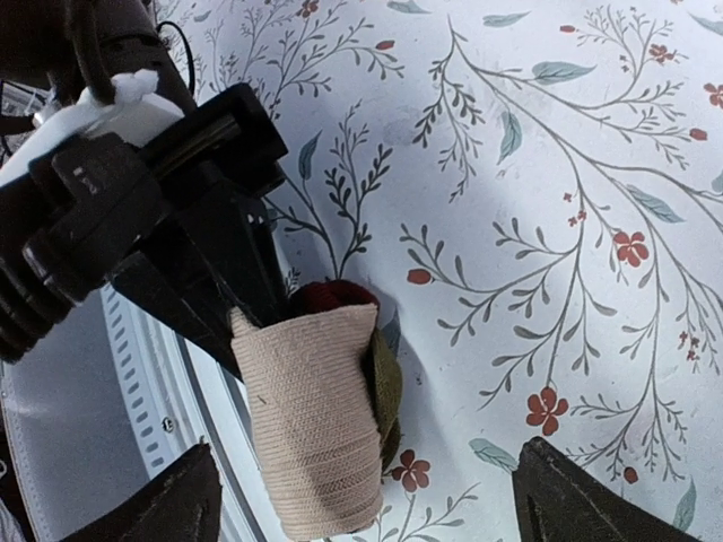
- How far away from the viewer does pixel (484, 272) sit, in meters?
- 0.153 meters
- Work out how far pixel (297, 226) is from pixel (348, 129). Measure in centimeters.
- 5.7 centimeters
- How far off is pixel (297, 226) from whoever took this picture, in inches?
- 7.7 inches
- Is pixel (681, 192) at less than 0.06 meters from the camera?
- No
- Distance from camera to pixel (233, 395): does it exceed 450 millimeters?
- No
